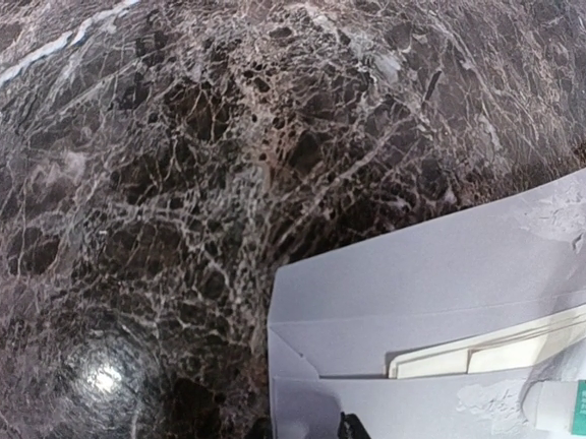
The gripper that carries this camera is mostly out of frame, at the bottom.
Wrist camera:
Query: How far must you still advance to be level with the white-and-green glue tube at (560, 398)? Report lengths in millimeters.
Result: 7mm
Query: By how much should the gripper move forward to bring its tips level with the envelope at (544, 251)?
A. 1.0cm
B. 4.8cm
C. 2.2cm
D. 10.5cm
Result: B. 4.8cm
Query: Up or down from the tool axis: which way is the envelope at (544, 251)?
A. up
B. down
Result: A. up
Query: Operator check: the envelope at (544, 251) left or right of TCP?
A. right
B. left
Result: A. right
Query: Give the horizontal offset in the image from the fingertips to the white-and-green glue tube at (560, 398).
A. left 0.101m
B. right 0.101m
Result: B. right 0.101m
